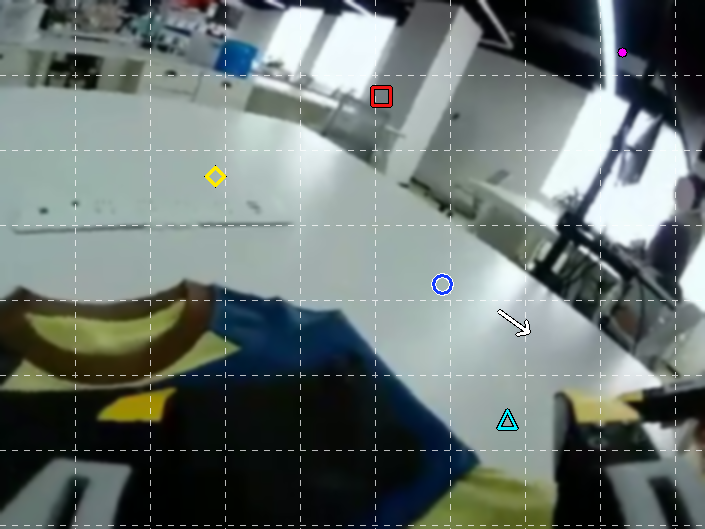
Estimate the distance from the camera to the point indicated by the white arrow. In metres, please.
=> 0.393 metres
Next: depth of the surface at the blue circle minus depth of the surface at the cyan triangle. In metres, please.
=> 0.177 metres
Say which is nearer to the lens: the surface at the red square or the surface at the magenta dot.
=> The surface at the magenta dot
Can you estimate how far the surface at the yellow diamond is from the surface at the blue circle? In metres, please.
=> 0.319 metres
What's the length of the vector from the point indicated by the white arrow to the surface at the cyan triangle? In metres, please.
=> 0.190 metres
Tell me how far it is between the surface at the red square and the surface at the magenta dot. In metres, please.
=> 3.186 metres
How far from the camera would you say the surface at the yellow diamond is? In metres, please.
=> 0.409 metres
